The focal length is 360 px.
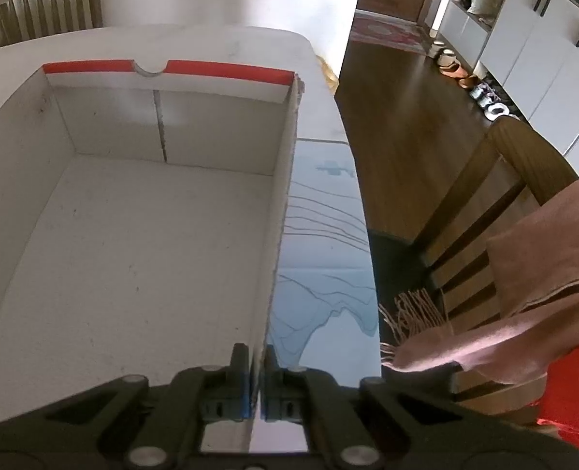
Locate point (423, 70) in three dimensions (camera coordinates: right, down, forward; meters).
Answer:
(0.897, -1.096, 2.096)

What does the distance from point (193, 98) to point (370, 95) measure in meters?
1.752

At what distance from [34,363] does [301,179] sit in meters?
0.263

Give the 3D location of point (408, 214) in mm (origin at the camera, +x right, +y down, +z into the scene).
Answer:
(459, -85, 1336)

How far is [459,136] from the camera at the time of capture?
1.727 m

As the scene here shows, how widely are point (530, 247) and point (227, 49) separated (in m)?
0.496

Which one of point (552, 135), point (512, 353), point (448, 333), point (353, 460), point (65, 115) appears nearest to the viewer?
point (353, 460)

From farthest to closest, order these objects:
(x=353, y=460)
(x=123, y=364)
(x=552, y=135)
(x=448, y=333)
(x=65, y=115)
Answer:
(x=552, y=135) > (x=448, y=333) > (x=65, y=115) > (x=123, y=364) > (x=353, y=460)

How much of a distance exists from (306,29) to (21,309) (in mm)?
1277

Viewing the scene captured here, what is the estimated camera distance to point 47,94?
0.724ft

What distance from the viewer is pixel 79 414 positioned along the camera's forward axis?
0.208 feet

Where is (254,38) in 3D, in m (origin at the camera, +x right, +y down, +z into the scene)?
(-0.044, -0.291, 0.473)

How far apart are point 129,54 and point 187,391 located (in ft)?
1.624

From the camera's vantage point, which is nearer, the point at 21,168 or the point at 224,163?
the point at 21,168

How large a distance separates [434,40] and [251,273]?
2913 mm

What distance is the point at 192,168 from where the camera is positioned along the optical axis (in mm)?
306

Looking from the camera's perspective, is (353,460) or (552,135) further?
(552,135)

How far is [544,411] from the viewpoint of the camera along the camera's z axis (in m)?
0.284

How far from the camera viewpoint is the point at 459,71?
209.4 cm

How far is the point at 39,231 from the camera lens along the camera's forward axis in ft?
0.825

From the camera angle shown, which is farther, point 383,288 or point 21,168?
point 383,288

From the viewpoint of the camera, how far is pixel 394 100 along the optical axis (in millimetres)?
1803

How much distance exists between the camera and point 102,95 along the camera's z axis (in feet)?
0.775
